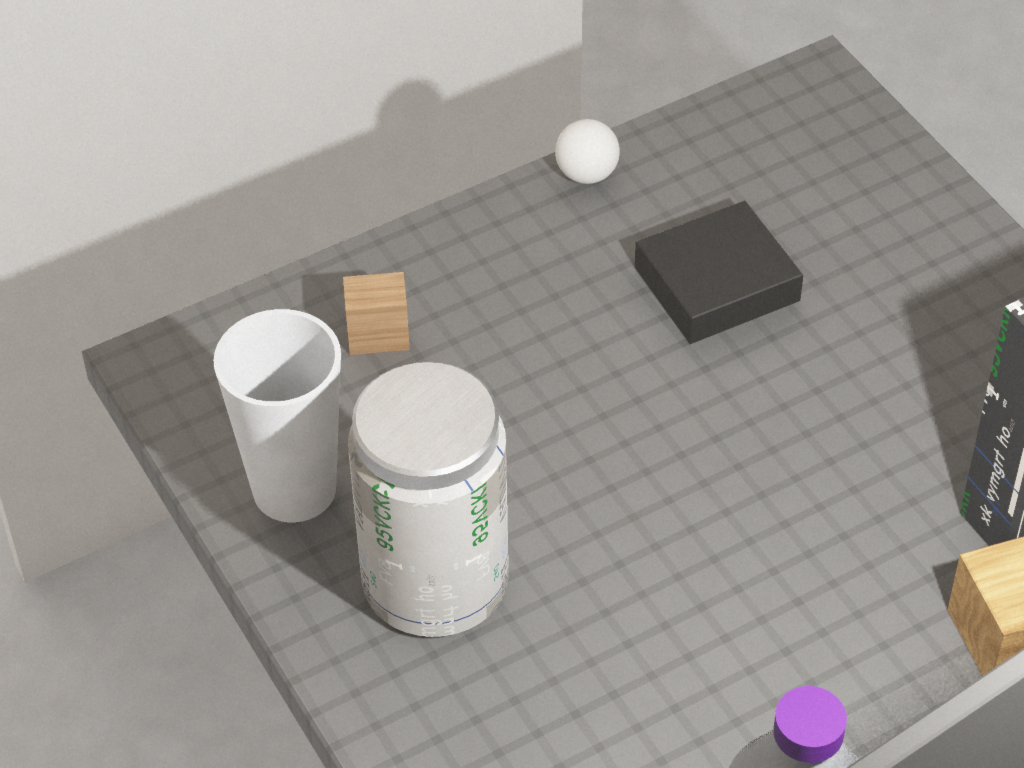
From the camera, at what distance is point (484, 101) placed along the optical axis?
78.45 inches

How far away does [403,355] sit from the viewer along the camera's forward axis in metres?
1.434

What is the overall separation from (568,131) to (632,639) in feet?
1.157

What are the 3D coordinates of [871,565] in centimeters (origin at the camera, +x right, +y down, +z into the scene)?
(19.7, 9.9, 133.4)

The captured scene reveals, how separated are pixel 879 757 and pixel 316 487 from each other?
63.2 centimetres

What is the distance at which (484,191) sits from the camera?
1.519 meters

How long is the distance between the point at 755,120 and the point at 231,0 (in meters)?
0.433

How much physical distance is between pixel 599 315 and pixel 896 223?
198mm

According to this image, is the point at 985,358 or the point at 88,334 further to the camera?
the point at 88,334

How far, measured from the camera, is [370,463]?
120.9 centimetres

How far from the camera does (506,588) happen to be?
4.328ft

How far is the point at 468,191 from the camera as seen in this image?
1.519 m

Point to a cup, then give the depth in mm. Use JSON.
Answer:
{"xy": [288, 430], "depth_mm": 1282}

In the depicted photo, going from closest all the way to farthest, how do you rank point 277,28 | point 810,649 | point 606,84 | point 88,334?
point 810,649 → point 277,28 → point 88,334 → point 606,84

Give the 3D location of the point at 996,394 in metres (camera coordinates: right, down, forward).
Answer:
(0.251, 0.005, 1.265)

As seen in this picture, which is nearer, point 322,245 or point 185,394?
point 185,394

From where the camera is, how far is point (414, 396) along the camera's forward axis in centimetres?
122.7

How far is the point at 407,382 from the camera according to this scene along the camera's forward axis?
123.3 cm

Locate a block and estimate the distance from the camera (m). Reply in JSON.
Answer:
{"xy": [376, 313], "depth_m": 1.409}
